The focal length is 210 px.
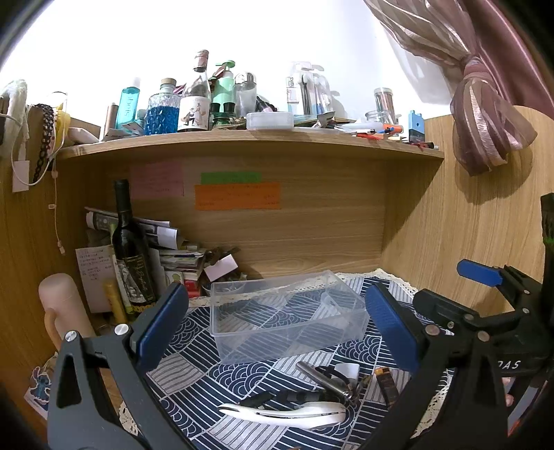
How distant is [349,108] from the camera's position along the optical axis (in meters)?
0.51

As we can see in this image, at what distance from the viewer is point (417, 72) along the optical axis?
0.38 meters

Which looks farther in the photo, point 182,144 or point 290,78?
point 290,78

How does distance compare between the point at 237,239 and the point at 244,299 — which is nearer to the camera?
the point at 244,299

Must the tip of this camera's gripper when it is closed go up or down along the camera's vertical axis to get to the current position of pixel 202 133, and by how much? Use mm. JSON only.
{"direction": "up", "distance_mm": 159}

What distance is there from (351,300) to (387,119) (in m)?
0.40

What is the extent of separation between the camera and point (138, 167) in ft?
1.42

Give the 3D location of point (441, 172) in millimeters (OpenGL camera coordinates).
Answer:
(358, 112, -354)

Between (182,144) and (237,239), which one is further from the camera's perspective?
(237,239)

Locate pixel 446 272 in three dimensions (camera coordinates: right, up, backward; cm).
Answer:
(36.9, -10.4, -34.7)

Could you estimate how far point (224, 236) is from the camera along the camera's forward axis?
0.51 metres

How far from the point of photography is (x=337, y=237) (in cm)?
56.9

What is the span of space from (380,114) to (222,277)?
522mm

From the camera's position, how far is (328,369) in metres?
0.26

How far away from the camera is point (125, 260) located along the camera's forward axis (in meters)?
0.29

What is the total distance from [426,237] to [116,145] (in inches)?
25.13

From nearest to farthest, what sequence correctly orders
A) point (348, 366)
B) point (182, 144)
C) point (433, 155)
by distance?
point (348, 366), point (182, 144), point (433, 155)

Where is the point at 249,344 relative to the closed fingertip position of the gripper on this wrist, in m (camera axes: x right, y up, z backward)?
(-0.039, -0.138, -0.139)

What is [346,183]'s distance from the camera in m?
0.54

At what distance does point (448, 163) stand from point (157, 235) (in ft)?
2.00

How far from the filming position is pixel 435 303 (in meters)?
0.10

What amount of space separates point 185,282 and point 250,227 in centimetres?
20.6

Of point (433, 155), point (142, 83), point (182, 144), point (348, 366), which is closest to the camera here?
point (348, 366)

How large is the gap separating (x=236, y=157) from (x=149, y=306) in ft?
1.23

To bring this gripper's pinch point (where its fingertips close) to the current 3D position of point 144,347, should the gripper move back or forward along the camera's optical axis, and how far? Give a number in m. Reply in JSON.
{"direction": "back", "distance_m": 0.072}

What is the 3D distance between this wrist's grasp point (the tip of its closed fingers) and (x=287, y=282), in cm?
34.4

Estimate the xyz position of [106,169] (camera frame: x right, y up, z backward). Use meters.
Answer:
(-0.440, 0.141, -0.407)
